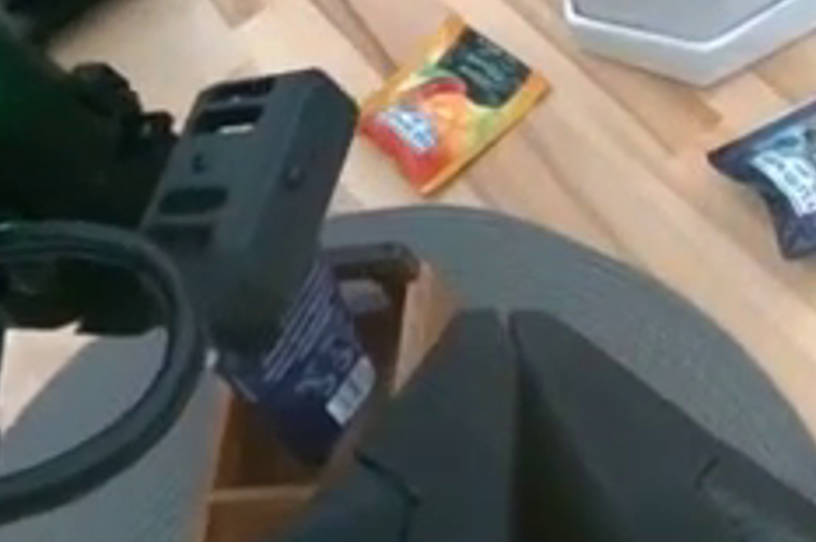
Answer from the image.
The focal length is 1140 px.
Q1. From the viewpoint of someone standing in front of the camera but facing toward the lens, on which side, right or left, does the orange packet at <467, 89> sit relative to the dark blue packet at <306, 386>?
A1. left

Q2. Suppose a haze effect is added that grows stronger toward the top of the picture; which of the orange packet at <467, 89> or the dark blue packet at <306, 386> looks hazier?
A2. the orange packet

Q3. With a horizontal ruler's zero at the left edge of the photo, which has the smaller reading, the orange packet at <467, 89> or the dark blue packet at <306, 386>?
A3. the dark blue packet

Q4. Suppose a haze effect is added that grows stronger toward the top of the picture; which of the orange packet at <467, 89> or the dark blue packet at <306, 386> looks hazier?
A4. the orange packet

